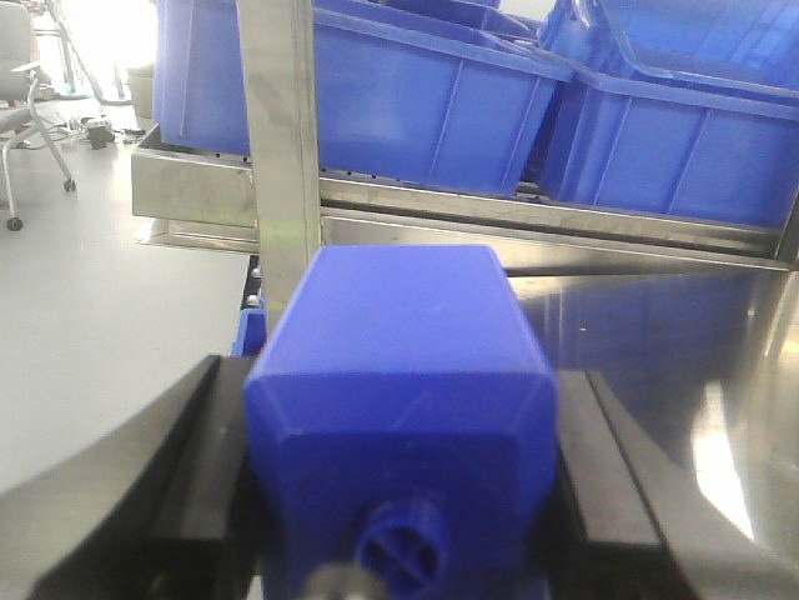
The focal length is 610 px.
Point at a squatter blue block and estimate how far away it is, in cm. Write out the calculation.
Position in the image: (401, 384)
Opposite edges: (247, 423), (554, 423)
Apparent size = 554 - 247 = 307 px
Actual size ≈ 4.0 cm
Distance from the camera = focal length * actual size / apparent size = 610 * 4.0 / 307 = 7.9 cm
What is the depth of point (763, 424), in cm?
48.1
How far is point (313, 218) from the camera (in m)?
0.627
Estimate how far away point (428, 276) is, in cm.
11.7
